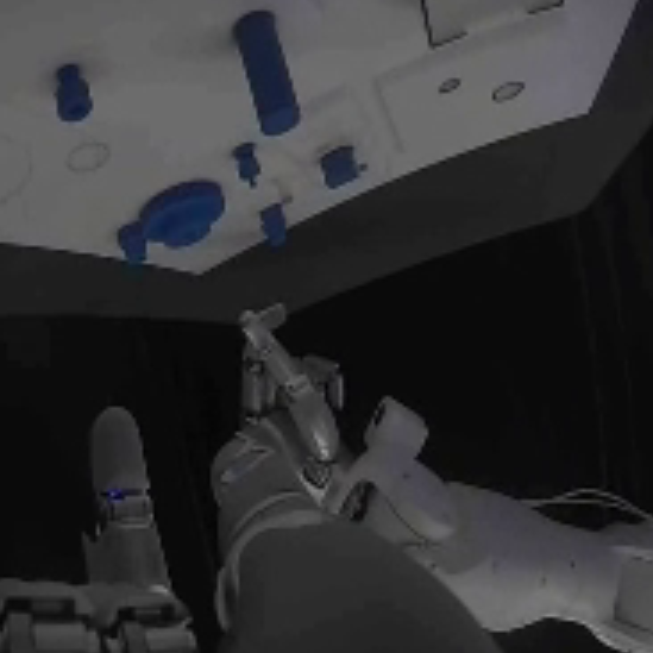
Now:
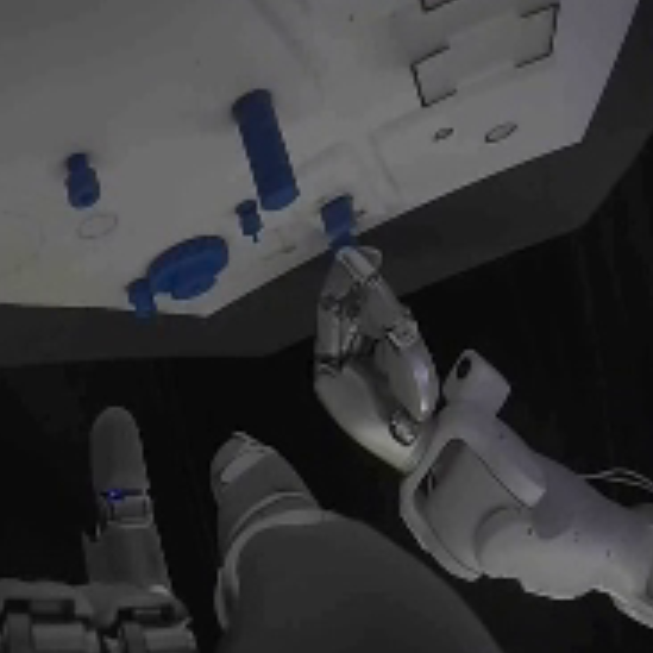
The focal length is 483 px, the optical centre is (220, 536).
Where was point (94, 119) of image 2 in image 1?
[89, 27]
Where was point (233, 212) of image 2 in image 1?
[230, 154]
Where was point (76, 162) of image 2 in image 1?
[68, 73]
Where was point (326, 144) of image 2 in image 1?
[329, 86]
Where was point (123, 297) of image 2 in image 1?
[113, 243]
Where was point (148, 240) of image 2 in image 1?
[141, 180]
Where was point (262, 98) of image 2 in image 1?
[265, 19]
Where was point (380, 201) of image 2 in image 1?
[382, 157]
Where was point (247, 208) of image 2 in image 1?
[245, 152]
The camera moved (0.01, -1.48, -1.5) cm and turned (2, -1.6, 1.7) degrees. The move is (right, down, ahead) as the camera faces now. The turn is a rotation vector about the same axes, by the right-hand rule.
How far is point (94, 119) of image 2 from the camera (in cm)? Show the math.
Match in image 1: (89, 27)
Lens distortion: too large to triangulate
Depth ≈ 16.0 cm
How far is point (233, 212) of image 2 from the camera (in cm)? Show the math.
Match in image 1: (230, 154)
Lens distortion: too large to triangulate
Depth ≈ 31.0 cm
